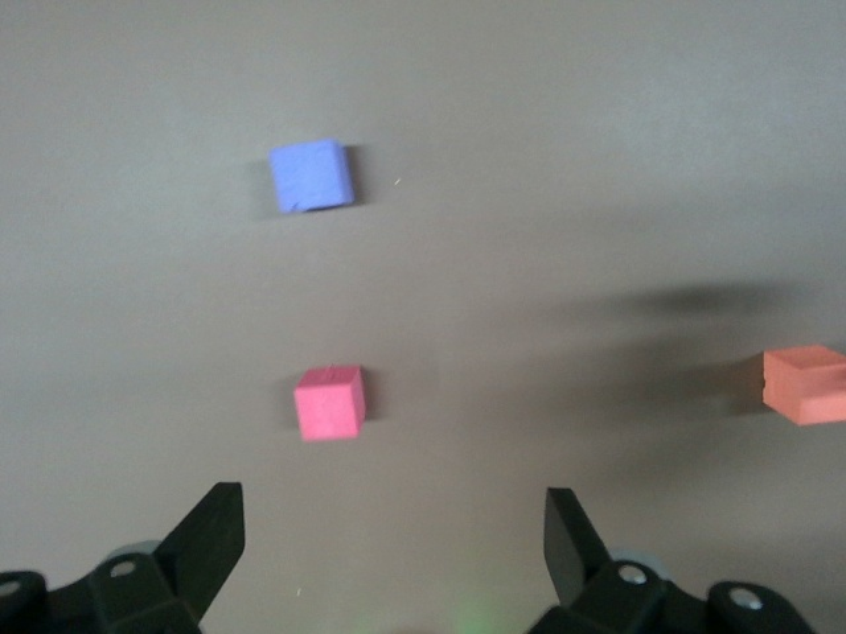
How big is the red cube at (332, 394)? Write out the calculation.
Real size: about 8.1 cm
Edge pixels: (331, 366), (336, 438)
Size in pixels = sqrt((336 - 331)^2 + (438 - 366)^2) = 72 px
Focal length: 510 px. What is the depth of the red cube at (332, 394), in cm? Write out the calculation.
Distance from the camera = focal length * real size / size in pixels = 510 * 8.1 / 72 = 57.4 cm
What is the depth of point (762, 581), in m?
0.647
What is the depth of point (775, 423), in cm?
59.3
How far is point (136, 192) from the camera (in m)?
0.539
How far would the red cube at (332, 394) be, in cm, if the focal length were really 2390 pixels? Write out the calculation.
Distance from the camera = focal length * real size / size in pixels = 2390 * 8.1 / 72 = 268.9 cm
